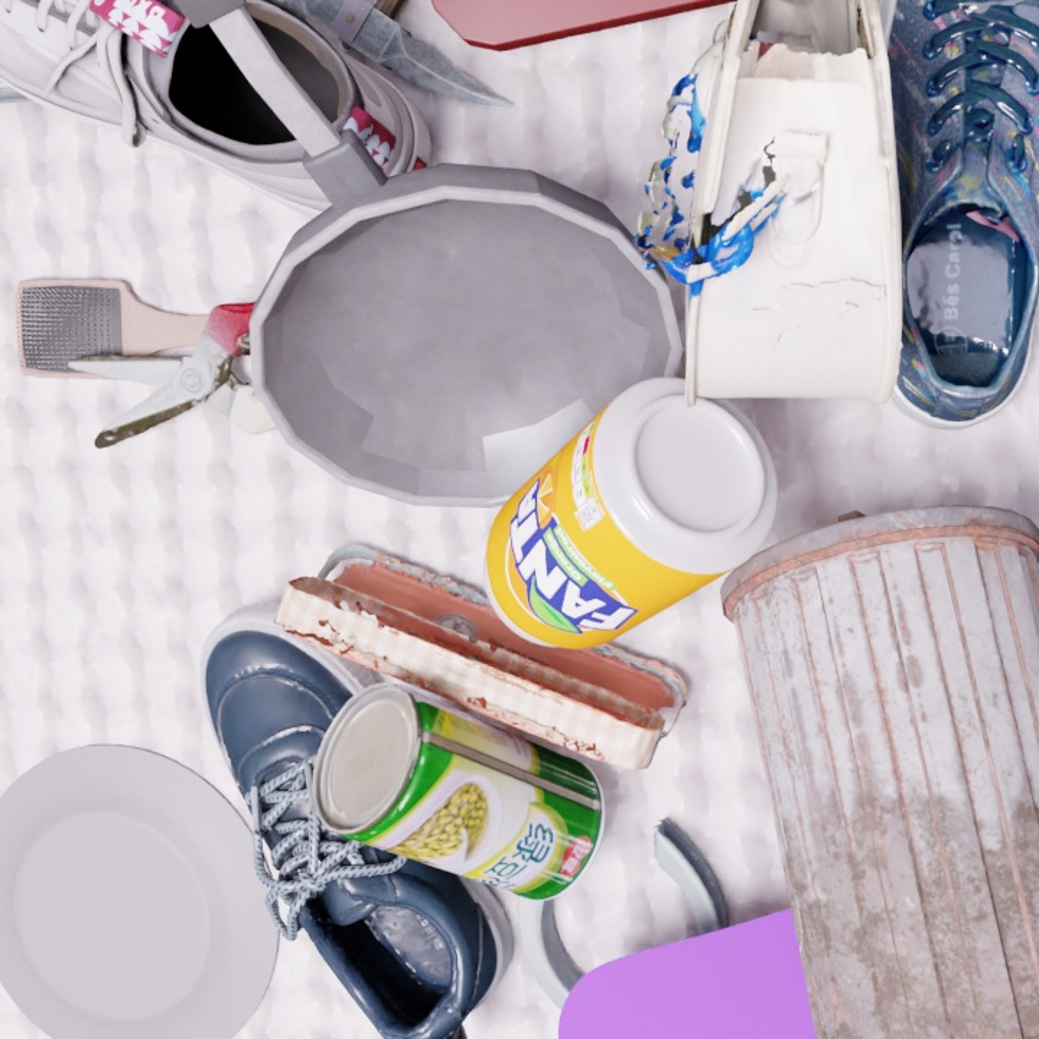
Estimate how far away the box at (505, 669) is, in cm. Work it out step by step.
Edges: (291, 580), (669, 731)
Real span across the line of sight ≈ 18.6 cm
Span in pixels = √((669 − 291)² + (731 − 580)²) = 407 px
Focal length ≈ 1320 px
Distance = focal length × real span / span in pixels = 1320 × 18.6 / 407 = 60.3 cm
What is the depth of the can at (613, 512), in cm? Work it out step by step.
Edges: (496, 614), (751, 424)
Real span across the line of sight ≈ 13.2 cm
Span in pixels = √((751 − 496)² + (614 − 424)²) = 318 px
Distance = focal length × real span / span in pixels = 1320 × 13.2 / 318 = 54.8 cm
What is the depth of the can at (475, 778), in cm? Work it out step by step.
Edges: (322, 739), (595, 850)
Real span across the line of sight ≈ 13.0 cm
Span in pixels = √((595 − 322)² + (850 − 739)²) = 295 px
Distance = focal length × real span / span in pixels = 1320 × 13.0 / 295 = 58.2 cm
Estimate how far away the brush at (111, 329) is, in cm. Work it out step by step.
Edges: (17, 322), (207, 322)
Real span across the line of sight ≈ 9.4 cm
Span in pixels = 207 − 17 = 190 px
Distance = focal length × real span / span in pixels = 1320 × 9.4 / 190 = 65.3 cm
